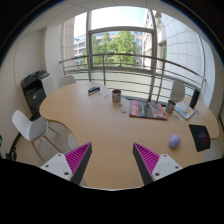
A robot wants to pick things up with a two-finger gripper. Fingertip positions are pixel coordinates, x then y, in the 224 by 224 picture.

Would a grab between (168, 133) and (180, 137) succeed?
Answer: No

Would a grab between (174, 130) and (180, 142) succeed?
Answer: No

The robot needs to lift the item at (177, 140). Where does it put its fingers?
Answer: [[169, 137], [179, 146]]

